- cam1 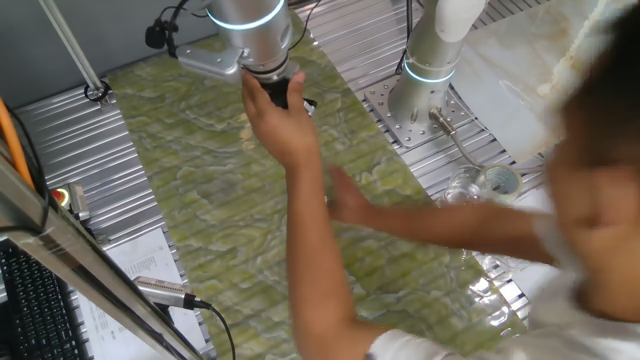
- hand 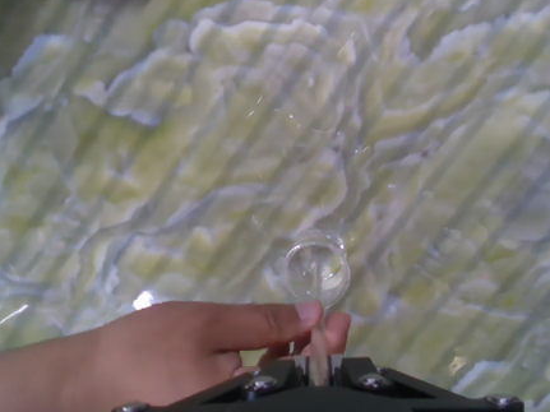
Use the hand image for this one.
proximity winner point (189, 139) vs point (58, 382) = point (58, 382)
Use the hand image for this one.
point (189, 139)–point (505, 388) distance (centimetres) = 39
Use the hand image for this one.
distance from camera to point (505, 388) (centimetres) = 55
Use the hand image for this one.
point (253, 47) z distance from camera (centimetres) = 52
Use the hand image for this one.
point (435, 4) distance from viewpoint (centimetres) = 49
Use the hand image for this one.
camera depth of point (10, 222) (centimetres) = 57
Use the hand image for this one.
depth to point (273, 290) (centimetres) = 56
